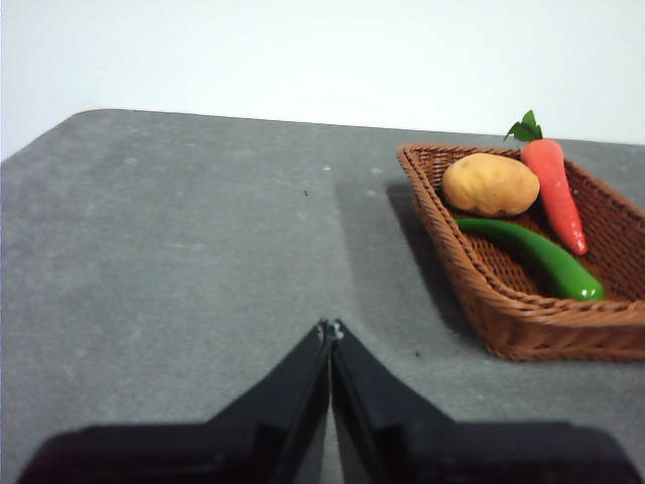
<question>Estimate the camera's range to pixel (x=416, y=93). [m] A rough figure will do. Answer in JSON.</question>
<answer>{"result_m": 0.73}</answer>
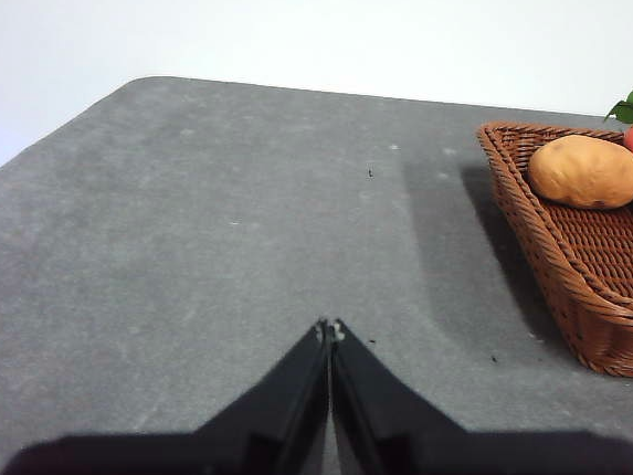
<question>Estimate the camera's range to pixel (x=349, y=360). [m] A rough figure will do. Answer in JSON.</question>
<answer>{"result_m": 0.11}</answer>
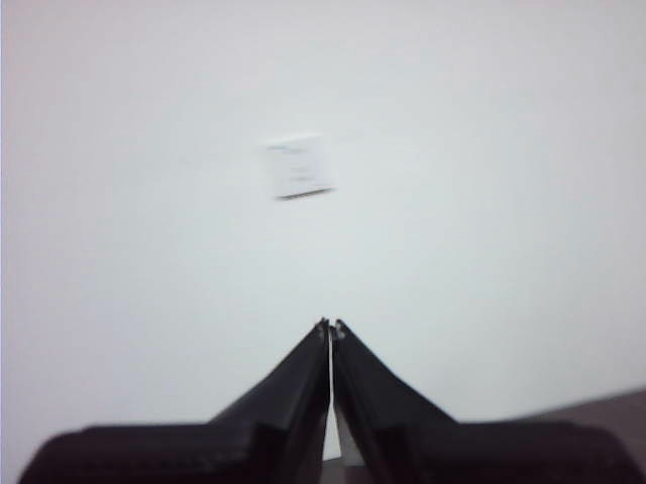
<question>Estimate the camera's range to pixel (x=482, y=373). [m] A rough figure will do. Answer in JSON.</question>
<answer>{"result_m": 0.78}</answer>
